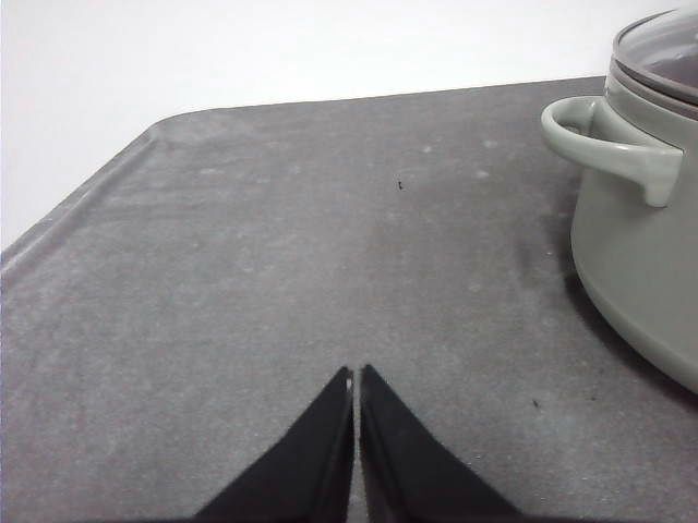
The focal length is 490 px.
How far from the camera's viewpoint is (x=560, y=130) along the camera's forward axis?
21.6cm

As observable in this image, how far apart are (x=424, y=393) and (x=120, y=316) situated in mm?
223

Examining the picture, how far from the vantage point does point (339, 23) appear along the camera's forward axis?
2.223 feet

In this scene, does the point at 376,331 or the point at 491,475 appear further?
the point at 376,331

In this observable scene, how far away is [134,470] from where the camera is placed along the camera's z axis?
24.7 cm

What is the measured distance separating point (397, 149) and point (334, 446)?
0.495 meters

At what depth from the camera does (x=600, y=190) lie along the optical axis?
24.6 centimetres

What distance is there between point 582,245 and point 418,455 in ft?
0.748

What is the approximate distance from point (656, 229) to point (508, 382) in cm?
10.6

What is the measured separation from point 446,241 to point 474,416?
0.547 ft

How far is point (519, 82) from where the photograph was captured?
0.711 meters

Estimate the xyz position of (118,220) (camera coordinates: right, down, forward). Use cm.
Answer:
(-23.4, -3.8, 47.6)

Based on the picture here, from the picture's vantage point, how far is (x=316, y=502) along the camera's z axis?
7.3 centimetres

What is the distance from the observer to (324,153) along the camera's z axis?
0.569 m

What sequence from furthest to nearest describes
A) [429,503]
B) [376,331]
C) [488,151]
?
[488,151] > [376,331] > [429,503]

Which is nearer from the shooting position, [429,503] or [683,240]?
[429,503]

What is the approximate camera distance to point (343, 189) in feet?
1.589

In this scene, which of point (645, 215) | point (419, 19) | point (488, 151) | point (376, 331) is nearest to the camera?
point (645, 215)

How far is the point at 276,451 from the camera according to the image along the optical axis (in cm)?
8.6

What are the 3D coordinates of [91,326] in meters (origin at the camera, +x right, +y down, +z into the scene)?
(-0.188, 0.046, 0.345)

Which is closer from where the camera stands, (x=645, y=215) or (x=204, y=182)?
(x=645, y=215)

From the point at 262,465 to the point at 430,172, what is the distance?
1.439 ft

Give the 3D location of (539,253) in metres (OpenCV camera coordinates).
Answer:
(0.128, -0.005, 0.360)
